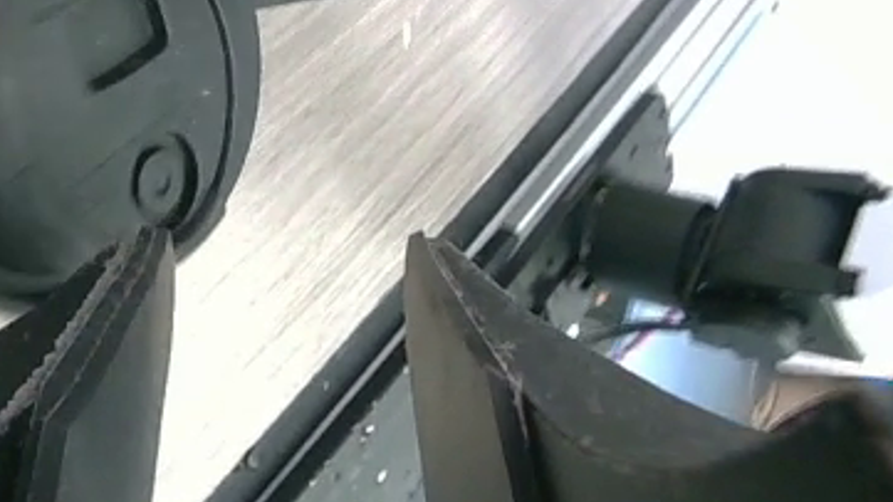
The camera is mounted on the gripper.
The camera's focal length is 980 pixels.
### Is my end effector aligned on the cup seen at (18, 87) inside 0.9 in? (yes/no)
no

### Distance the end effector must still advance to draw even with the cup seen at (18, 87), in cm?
Approximately 1.2 cm.

